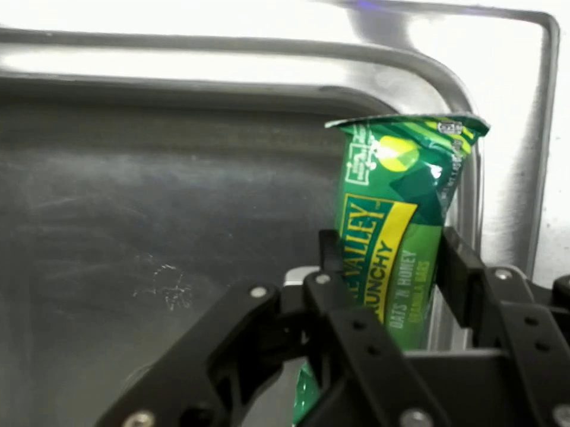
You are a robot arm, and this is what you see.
what's the gap in depth from pixel (360, 187) to pixel (249, 196)
In cm, please.
20.0

what's the gap in depth from pixel (309, 181) to pixel (79, 334)
In cm, please.
5.4

what's the gap in depth from pixel (483, 351) to pixel (91, 273)
In cm, please.
28.8

what's the gap in depth from the green granola bar at pixel (396, 228) to pixel (313, 177)
In cm, please.
19.2

Work out how far pixel (360, 187) is from the green granola bar at pixel (396, 228). In cm, please.
1.9

how far is it pixel (91, 273) to pixel (313, 177)
In cm, please.
20.9

How far from pixel (483, 351) is pixel (79, 334) in cm?
38.4

